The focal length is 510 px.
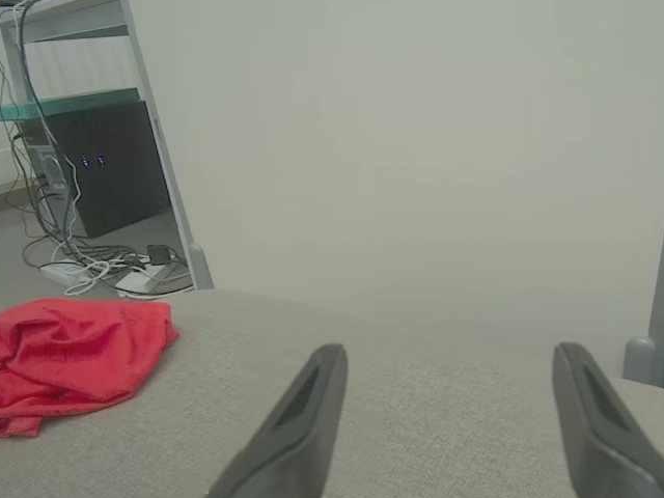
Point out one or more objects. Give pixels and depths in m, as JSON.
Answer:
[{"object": "garment", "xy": [35, 364], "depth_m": 0.446}]

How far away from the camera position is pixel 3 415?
0.414 metres

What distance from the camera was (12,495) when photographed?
0.357 m

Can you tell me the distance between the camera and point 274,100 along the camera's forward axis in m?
0.935

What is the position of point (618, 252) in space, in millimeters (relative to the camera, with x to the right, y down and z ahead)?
(373, 1, 619)

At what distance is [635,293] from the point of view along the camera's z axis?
62.0cm

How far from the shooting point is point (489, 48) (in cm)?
65.7

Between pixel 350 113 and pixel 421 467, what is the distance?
2.090ft

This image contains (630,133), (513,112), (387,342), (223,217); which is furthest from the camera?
(223,217)

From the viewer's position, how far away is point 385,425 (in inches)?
13.88

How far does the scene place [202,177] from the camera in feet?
3.747

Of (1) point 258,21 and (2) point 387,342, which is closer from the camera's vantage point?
(2) point 387,342

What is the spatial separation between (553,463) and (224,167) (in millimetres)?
911

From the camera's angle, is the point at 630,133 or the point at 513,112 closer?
the point at 630,133

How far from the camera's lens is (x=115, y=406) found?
436 mm

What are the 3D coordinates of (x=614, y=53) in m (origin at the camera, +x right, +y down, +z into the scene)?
(0.319, -0.226, 0.559)

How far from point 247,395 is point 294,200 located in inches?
24.00

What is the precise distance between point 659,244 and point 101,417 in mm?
621
